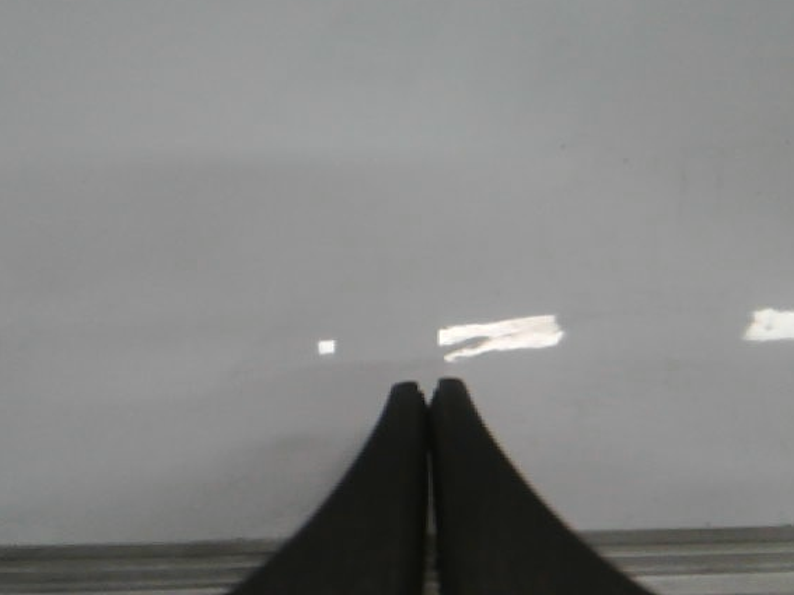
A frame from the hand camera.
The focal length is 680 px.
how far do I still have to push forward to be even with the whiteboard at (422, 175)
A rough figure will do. 2 inches.
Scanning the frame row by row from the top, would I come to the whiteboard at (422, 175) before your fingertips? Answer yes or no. Yes.
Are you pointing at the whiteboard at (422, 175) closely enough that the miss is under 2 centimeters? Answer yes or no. No.
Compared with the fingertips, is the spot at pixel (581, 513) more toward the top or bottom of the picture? Bottom.
